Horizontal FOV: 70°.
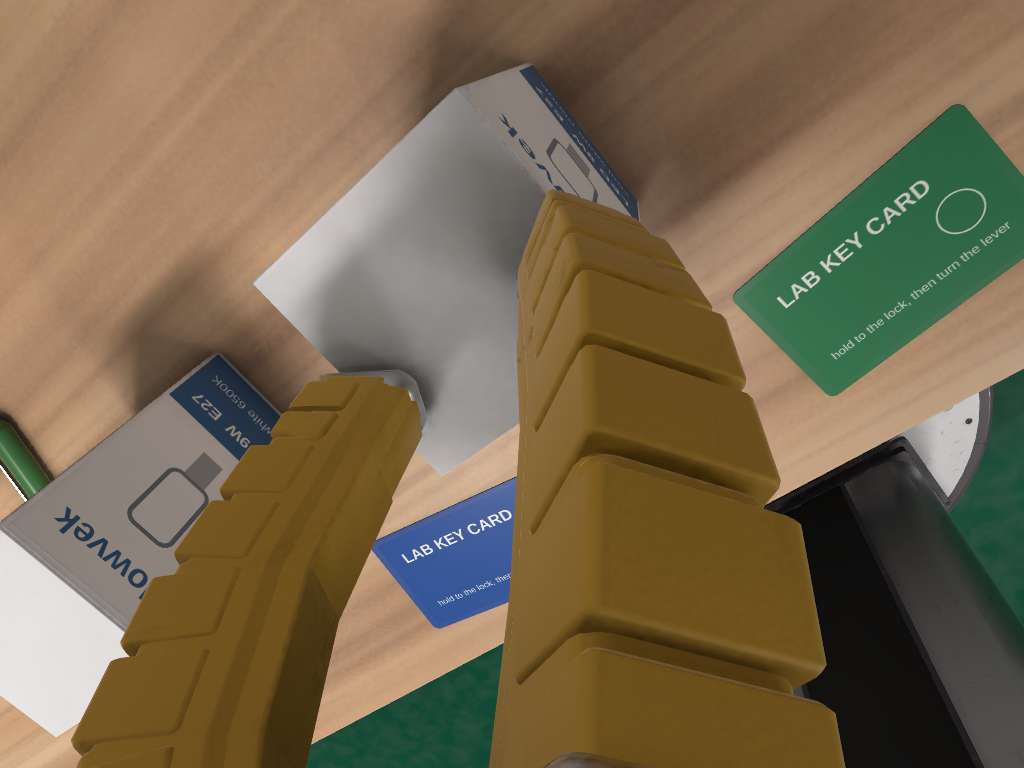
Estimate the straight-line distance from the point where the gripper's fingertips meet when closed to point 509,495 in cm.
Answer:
15.9

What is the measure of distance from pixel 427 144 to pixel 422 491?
7.65 inches

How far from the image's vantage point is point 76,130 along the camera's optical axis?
9.92 inches

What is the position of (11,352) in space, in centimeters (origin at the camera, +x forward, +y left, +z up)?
(29.7, 20.5, 1.3)

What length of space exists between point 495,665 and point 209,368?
1.450m

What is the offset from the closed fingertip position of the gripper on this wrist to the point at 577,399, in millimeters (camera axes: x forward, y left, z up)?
(-81, -5, 0)

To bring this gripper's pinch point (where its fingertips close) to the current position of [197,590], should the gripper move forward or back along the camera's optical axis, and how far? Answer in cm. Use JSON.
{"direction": "back", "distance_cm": 3.9}

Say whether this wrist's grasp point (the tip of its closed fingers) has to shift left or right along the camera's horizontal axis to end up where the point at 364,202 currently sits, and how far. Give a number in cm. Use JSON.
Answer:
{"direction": "left", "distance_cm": 2.7}

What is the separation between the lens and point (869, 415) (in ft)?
0.850

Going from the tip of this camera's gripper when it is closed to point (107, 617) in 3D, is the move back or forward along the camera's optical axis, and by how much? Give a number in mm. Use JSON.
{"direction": "forward", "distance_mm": 51}

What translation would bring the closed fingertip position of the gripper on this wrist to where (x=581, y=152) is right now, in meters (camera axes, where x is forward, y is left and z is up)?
(0.055, -0.019, 0.064)

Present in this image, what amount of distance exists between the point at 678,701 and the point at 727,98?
0.705 feet

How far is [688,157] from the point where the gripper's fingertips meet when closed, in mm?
127

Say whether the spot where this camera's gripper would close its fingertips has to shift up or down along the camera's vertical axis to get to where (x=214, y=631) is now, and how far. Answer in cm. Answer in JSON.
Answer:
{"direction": "down", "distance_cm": 3.1}

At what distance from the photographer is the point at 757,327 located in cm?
25.1

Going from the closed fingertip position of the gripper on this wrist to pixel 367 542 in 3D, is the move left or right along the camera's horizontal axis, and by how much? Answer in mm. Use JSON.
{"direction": "left", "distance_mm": 25}

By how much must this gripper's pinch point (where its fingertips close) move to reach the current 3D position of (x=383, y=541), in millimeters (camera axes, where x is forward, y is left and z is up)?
(172, 56, -66)

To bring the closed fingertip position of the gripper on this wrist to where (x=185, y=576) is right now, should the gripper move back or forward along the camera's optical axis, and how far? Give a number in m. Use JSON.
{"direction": "back", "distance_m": 0.036}

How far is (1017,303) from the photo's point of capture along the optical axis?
23.6cm

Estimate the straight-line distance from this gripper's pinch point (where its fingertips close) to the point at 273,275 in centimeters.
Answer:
5.2
